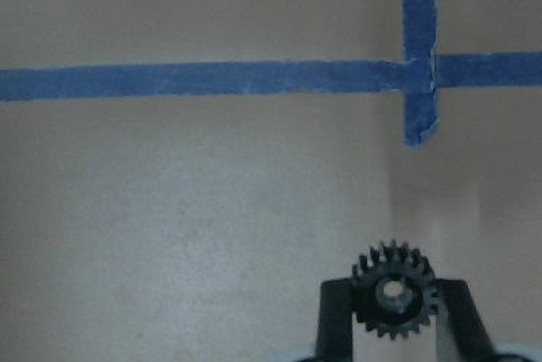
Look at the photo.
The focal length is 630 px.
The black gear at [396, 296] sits 1.1 cm from the gripper's fingertips.
